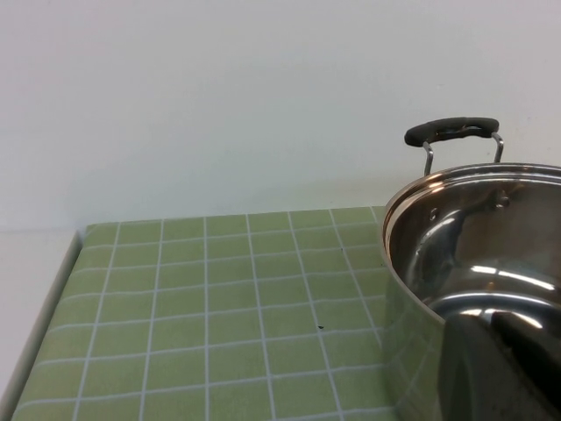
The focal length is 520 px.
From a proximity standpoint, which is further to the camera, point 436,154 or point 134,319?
point 436,154

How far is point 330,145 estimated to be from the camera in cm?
60.6

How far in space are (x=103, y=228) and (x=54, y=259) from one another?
0.224 ft

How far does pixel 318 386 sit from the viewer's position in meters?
0.417

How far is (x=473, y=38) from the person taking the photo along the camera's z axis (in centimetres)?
54.8

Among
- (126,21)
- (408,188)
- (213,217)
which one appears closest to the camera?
(408,188)

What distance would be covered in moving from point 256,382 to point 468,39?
40.2 centimetres

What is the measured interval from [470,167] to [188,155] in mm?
312

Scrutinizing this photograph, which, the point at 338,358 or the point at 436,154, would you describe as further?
the point at 436,154

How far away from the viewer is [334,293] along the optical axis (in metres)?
0.510

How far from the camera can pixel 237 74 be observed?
0.553 meters

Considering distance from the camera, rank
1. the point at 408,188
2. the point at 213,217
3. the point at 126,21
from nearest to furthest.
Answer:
the point at 408,188
the point at 126,21
the point at 213,217

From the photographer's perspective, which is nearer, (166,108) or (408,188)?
(408,188)

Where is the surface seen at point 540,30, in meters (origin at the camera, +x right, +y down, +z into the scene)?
(0.267, -0.189, 0.546)

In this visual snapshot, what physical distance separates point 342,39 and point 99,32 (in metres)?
0.242

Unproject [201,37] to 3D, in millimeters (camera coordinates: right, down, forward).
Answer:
(-81, -176, 530)

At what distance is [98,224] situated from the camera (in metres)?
0.640

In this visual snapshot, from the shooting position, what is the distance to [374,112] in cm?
58.8

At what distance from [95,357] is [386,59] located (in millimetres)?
406

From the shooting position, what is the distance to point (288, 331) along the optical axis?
47.1 cm

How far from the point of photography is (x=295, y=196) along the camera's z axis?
2.095ft

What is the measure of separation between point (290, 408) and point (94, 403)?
15.4 centimetres

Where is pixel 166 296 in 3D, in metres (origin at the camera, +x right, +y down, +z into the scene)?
(-0.114, 0.082, 0.521)
